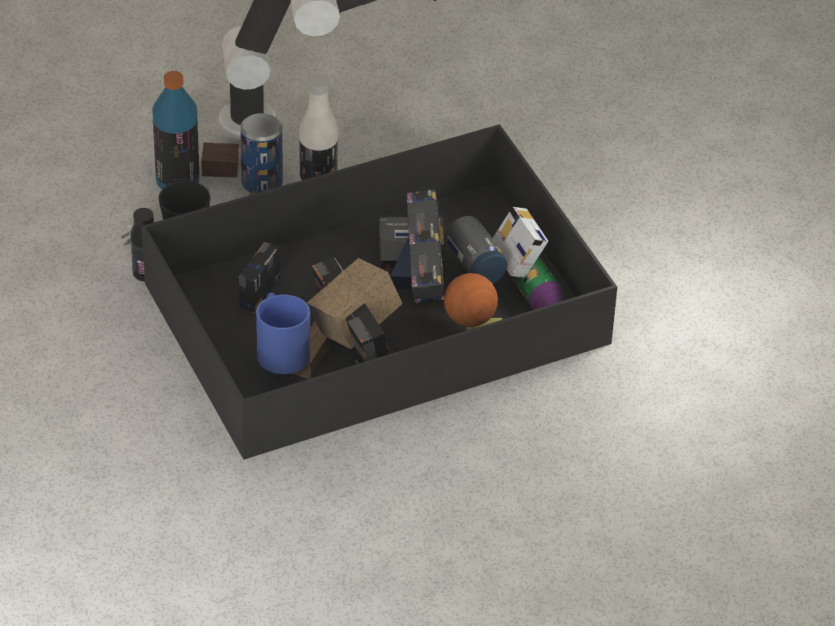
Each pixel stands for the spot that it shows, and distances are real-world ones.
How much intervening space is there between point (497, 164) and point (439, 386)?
0.482 metres

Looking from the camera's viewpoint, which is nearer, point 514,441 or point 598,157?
point 514,441

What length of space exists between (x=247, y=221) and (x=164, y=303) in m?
0.192

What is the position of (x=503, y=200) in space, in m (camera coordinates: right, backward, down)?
(0.137, -4.575, -0.178)

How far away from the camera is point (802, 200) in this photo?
4.599 m

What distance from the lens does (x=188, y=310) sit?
166.11 inches

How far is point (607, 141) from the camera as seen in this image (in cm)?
468.9

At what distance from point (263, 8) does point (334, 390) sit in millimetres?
682

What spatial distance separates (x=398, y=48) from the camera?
4844 millimetres

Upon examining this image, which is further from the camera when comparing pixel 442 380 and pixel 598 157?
pixel 598 157

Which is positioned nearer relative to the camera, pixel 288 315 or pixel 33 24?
pixel 288 315

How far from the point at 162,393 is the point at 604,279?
0.678 meters

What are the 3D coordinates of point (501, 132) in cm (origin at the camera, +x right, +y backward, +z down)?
(13.2, -451.6, -28.3)

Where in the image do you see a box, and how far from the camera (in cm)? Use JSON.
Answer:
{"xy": [259, 277], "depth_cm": 434.7}

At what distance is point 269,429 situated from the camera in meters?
4.149

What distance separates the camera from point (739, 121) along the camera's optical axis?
4734 millimetres

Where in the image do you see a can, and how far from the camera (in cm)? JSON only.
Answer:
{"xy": [261, 152], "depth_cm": 450.5}

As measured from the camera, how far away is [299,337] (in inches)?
165.28

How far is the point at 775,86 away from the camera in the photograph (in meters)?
4.799
